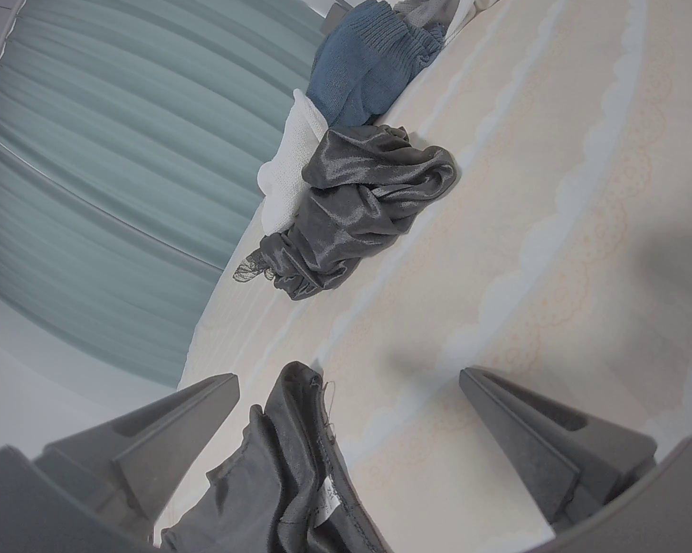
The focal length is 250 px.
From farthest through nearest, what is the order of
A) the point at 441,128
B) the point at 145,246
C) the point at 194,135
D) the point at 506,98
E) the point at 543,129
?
the point at 145,246 → the point at 194,135 → the point at 441,128 → the point at 506,98 → the point at 543,129

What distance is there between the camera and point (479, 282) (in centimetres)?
10.5

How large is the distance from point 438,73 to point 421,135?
107mm

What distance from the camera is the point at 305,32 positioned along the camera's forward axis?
976 millimetres

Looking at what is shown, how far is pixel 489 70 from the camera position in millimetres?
142

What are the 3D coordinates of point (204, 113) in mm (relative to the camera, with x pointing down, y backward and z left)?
(-904, -1084, 801)

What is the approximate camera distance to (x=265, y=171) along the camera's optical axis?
0.26 m

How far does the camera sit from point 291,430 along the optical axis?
0.493 ft

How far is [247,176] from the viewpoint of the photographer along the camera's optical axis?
135.4 centimetres

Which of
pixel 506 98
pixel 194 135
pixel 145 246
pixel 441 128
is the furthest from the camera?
pixel 145 246

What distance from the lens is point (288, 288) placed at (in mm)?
262

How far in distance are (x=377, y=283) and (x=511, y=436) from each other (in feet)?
0.39

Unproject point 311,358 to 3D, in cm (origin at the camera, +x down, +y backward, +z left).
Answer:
(6.6, -19.4, 2.7)

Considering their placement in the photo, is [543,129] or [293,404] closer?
[543,129]

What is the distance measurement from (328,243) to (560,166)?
15.3cm

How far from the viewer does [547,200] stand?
3.44 inches

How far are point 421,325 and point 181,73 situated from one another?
1664 mm

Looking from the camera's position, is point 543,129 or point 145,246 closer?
point 543,129

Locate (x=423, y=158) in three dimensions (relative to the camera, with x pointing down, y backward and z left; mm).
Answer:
(-79, -151, -53)

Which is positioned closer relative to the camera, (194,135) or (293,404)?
(293,404)

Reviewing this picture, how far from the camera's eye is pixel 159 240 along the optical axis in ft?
4.57

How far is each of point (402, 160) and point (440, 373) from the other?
0.13 m

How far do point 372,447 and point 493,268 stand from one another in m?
0.11
